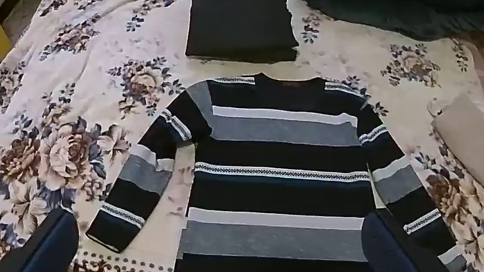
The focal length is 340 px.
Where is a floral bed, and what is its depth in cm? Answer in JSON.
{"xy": [82, 88], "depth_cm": 95.4}
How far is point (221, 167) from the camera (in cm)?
79.6
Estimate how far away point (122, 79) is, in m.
0.96
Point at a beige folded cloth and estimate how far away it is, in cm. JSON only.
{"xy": [477, 144], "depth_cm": 79.1}
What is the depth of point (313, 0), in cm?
114.5
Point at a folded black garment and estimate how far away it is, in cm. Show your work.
Position in the image: (242, 24)
Edges: (189, 20), (292, 28)
Apparent span = √((292 - 189)² + (28 - 20)²) = 103 px
True span ≈ 30.5 cm
Depth = focal length · true span / apparent span = 340 · 30.5 / 103 = 100.7 cm
